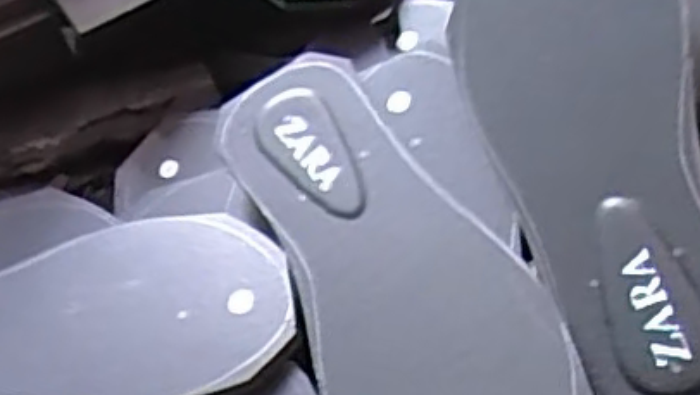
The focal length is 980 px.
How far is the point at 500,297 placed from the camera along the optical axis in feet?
1.333

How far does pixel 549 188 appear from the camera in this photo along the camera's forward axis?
421 mm

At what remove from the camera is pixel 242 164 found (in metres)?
0.481

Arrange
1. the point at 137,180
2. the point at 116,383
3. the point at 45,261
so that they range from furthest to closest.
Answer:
1. the point at 137,180
2. the point at 45,261
3. the point at 116,383

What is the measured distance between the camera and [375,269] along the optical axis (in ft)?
1.418

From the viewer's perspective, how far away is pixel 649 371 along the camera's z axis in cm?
37.9

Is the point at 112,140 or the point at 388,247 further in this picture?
the point at 112,140

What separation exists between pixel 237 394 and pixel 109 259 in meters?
0.100

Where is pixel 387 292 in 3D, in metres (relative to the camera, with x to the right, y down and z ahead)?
(0.016, 0.040, 0.426)

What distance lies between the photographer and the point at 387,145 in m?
0.460

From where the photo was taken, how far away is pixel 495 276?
1.350 feet

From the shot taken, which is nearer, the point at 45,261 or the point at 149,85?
the point at 45,261

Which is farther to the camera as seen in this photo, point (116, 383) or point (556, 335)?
point (116, 383)

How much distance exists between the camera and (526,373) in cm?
38.8

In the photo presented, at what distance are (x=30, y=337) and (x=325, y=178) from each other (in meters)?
0.155

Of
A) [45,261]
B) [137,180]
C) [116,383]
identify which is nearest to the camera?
[116,383]

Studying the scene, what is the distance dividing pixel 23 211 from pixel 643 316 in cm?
32.2

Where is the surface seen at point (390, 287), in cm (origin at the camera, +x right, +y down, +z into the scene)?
(1.7, 3.8, 42.7)

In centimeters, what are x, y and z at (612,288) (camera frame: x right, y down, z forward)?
(10.5, 3.6, 39.5)

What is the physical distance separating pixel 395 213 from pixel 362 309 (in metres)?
0.046

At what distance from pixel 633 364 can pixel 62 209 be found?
30.0cm

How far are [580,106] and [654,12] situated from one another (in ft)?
0.161

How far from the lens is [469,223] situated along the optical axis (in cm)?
42.8
